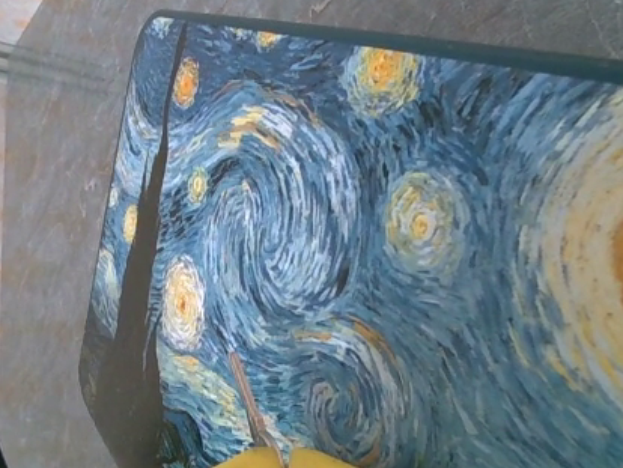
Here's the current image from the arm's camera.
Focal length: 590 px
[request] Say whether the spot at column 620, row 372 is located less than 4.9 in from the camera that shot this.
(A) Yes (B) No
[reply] A
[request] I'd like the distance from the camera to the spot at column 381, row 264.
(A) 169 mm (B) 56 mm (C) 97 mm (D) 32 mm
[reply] C
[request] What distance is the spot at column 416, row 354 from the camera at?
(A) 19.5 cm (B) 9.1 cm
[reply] B
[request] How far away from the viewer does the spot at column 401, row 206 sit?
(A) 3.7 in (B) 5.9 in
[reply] A
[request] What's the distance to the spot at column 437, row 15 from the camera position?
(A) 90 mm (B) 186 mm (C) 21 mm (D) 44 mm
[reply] B
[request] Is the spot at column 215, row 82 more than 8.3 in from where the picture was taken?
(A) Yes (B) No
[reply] B
